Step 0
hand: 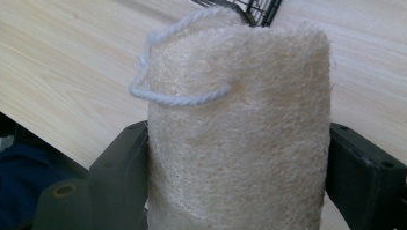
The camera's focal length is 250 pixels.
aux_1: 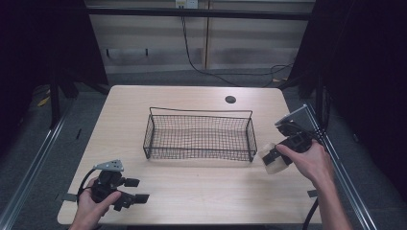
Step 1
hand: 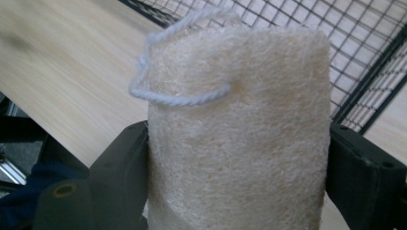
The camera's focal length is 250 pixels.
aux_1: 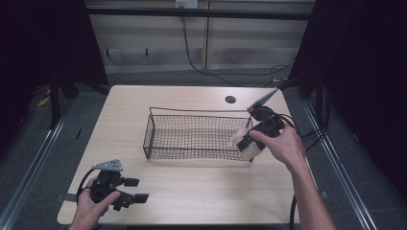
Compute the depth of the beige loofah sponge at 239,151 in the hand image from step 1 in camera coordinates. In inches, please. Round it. 3 in
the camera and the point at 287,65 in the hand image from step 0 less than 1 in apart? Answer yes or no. no
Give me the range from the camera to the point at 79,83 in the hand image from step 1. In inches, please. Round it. 12 in
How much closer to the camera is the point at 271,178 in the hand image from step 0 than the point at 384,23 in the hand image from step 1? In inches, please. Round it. 5 in
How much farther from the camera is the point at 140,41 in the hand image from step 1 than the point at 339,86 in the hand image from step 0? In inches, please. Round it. 4 in
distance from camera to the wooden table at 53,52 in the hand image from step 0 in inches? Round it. 11 in
